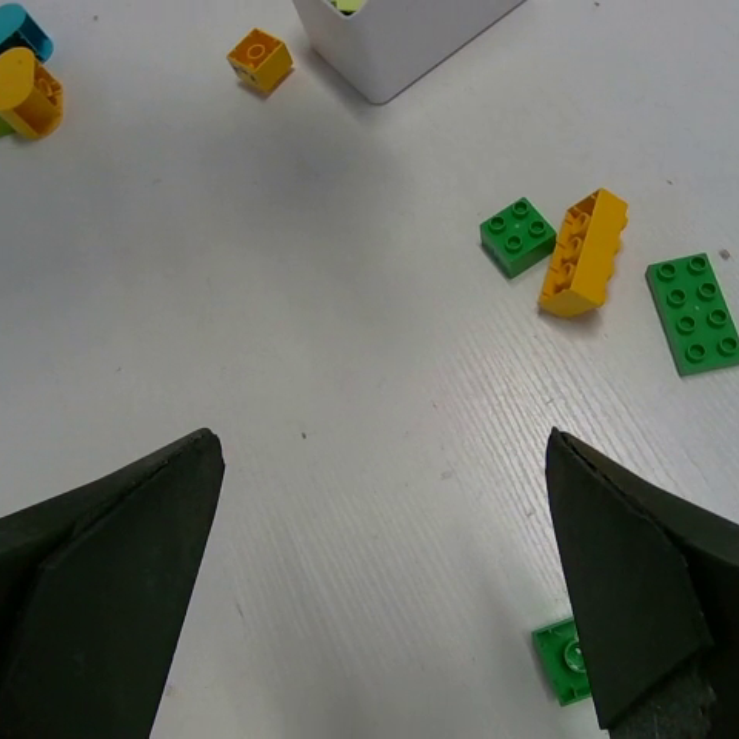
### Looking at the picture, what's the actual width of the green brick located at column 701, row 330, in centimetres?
Approximately 3.5 centimetres

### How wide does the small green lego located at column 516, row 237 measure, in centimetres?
Approximately 3.6 centimetres

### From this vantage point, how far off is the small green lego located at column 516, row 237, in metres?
Approximately 0.336 metres

